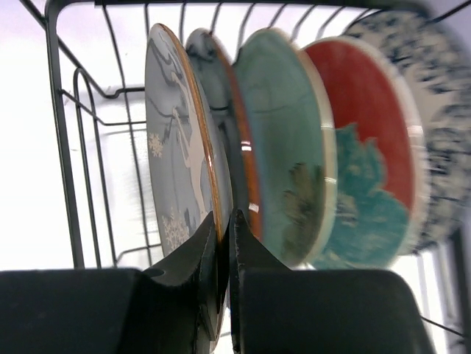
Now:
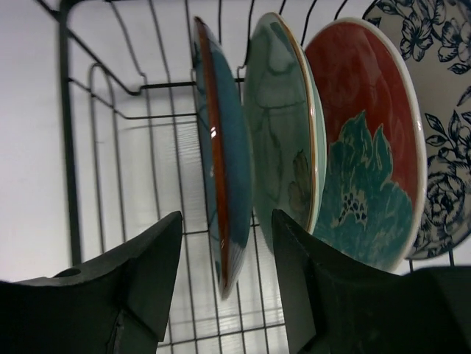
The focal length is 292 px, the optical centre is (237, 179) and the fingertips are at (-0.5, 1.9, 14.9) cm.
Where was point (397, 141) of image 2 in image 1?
[390, 154]
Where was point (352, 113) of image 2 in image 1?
[339, 125]
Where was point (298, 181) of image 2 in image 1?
[296, 190]
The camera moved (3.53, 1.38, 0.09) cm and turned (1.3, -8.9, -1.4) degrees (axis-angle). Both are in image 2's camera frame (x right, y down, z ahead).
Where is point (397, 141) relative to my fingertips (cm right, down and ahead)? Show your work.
Match in image 1: (390, 154)
Lens distortion: small
With the camera's turn undone = (390, 154) rotated by (-1.3, 8.9, 1.4) degrees = (454, 163)
Parallax in x = 454 - 397 = 57 px
Pixels from centre = 454 - 237 = 217 px
Depth = (focal length * move right - pixels from centre * move ahead) / parallax = (292 * 3.53 - 217 * 0.09) / 57 = (1030.76 - 19.53) / 57 = 1011.23 / 57 = 17.7 cm
Right of the camera: about 9.9 cm
Down from the camera: about -2.3 cm
From the fingertips = (right, down, depth) - fingertips = (9.9, -2.3, 17.7) - (-0.5, 1.9, 14.9) = (10.4, -4.2, 2.8) cm
Between the fingers? no
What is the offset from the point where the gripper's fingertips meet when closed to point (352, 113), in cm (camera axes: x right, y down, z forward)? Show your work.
Match in image 1: (339, 125)
Lens distortion: small
With the camera's turn undone = (339, 125) rotated by (-1.3, 8.9, 1.4) degrees = (394, 132)
Parallax in x = 394 - 352 = 42 px
Pixels from centre = 394 - 237 = 157 px
Depth = (focal length * move right - pixels from centre * move ahead) / parallax = (292 * 3.53 - 157 * 0.09) / 42 = (1030.76 - 14.13) / 42 = 1016.63 / 42 = 24.2 cm
Right of the camera = (x - centre x) * depth / focal length = (352 - 237) * 24.2 / 292 = 9.5 cm
Down from the camera = (y - centre y) * depth / focal length = (113 - 179) * 24.2 / 292 = -5.5 cm
From the fingertips = (right, down, depth) - fingertips = (9.5, -5.5, 24.2) - (-0.5, 1.9, 14.9) = (10.0, -7.4, 9.3) cm
Between the fingers? no
